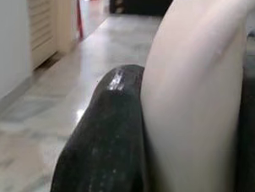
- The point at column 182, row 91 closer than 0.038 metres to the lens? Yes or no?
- no
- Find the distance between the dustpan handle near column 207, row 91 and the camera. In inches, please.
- about 2.4 inches
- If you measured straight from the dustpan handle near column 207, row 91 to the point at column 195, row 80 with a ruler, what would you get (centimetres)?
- about 0.3 centimetres
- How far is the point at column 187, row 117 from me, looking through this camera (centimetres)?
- about 6.3 centimetres
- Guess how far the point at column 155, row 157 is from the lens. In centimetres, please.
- about 6.9 centimetres
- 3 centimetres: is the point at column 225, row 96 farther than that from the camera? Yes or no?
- yes
